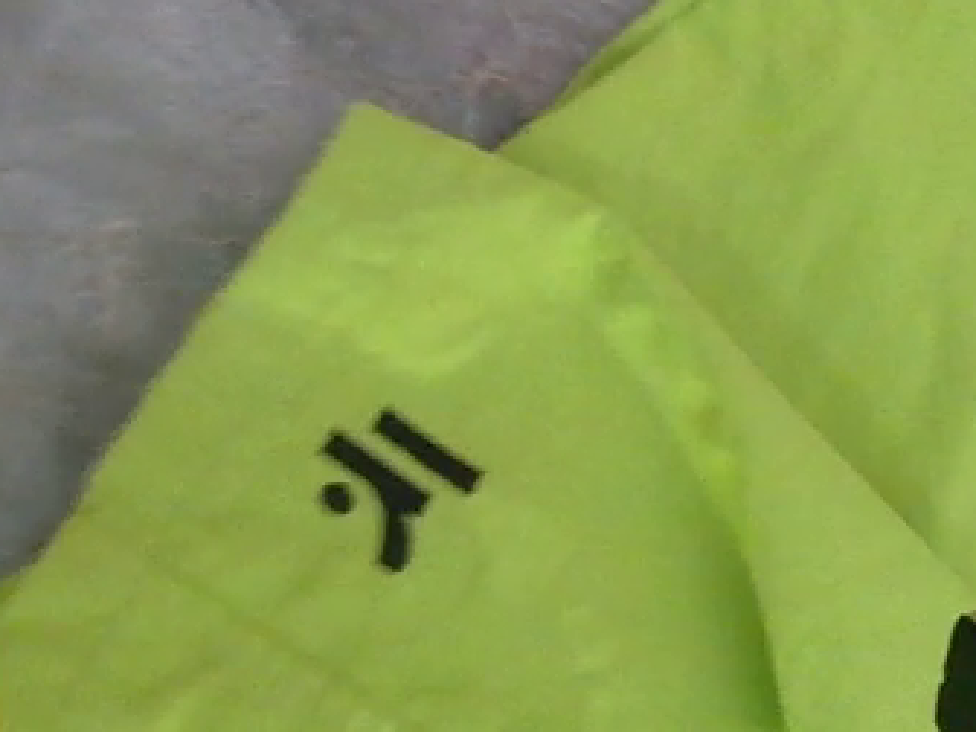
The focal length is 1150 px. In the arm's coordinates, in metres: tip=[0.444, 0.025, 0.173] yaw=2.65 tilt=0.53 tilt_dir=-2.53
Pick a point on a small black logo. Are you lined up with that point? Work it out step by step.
Small black logo: at (393, 483)
Where the gripper would land: (296, 443)
Gap right in the image ≈ 0.019 m
Gap up in the image ≈ -0.009 m
Image right, in the arm's axes = (cos(yaw), sin(yaw)) = (cos(2.65), sin(2.65)) = (-0.882, 0.472)
Image up, in the arm's axes = (-sin(yaw), cos(yaw)) = (-0.472, -0.882)
Move = gap right × image right + gap up × image up = 0.019 × (-0.882, 0.472) + (-0.009) × (-0.472, -0.882) = (-0.013, 0.017) m
Target = tip + move = (0.444, 0.025) + (-0.013, 0.017) = (0.431, 0.042) m
Length of the move = √((-0.013)² + 0.017²) = 0.021 m
Lined up (within 0.02 m)? 0.021 ≥ 0.02, so no
